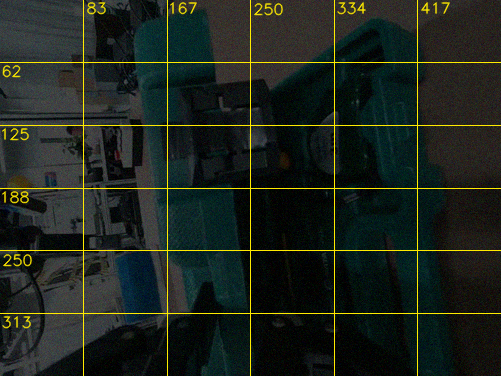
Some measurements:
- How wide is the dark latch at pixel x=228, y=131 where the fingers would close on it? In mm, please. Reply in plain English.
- 50 mm, roughly.
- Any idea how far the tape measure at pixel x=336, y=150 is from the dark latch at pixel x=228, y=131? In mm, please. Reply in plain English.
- About 103 mm, straight-line.
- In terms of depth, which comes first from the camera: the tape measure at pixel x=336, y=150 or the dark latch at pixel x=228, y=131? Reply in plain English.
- I'd say the dark latch.
